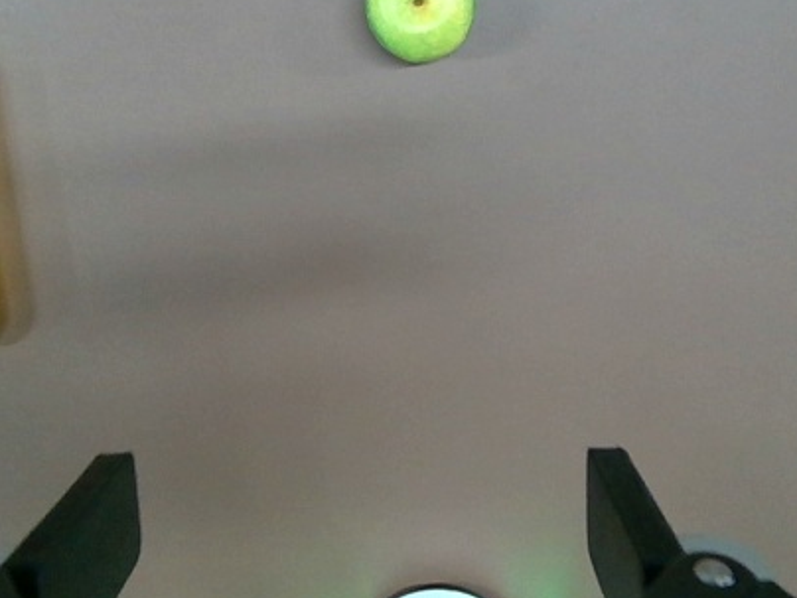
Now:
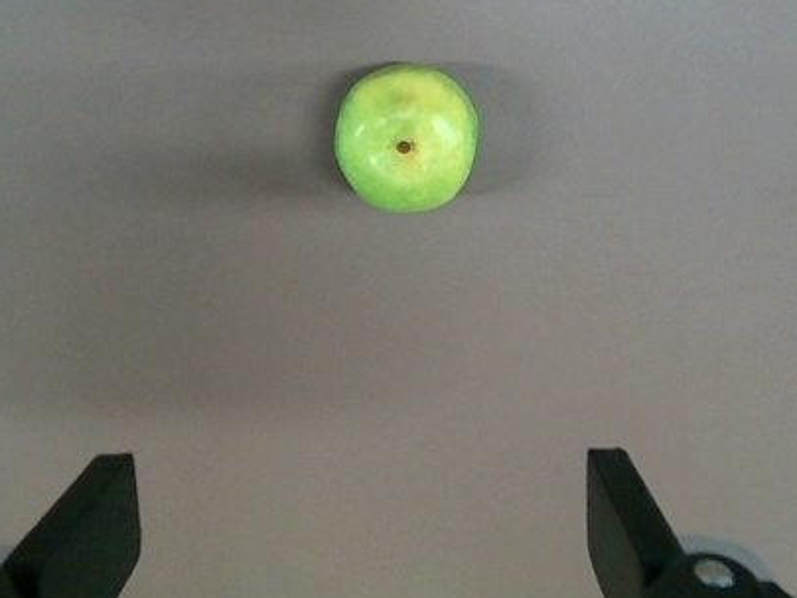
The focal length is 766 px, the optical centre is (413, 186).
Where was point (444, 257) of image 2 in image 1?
[465, 112]
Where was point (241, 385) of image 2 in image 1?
[315, 247]
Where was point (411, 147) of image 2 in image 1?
[424, 0]
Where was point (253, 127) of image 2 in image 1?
[303, 23]
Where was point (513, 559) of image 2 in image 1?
[561, 383]
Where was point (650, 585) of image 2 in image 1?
on the gripper
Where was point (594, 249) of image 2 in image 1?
[585, 89]
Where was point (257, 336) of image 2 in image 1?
[323, 201]
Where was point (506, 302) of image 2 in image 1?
[520, 145]
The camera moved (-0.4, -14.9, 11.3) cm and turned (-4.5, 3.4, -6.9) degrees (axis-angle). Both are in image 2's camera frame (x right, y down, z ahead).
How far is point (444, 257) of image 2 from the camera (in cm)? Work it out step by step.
Same point in image 1: (465, 112)
Lens distortion: small
Without the rotation = (465, 112) rotated by (4.5, -3.4, 6.9) degrees = (432, 55)
Parallax in y = 55 - 257 = -202 px
Pixels from centre = 55 - 186 = -131 px
Depth = (focal length × move down - pixels from centre × move ahead) / parallax = (766 × (-14.9) - (-131) × 11.3) / (-202) = (-11413.4 - (-1480.3)) / (-202) = -9933.1 / (-202) = 49.2 cm
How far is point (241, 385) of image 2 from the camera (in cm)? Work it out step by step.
Same point in image 1: (315, 247)
Lens distortion: small
Without the rotation = (315, 247) rotated by (4.5, -3.4, 6.9) degrees = (266, 172)
Parallax in y = 172 - 385 = -213 px
Pixels from centre = 172 - 186 = -14 px
Depth = (focal length × move down - pixels from centre × move ahead) / parallax = (766 × (-14.9) - (-14) × 11.3) / (-213) = (-11413.4 - (-158.2)) / (-213) = -11255.2 / (-213) = 52.8 cm
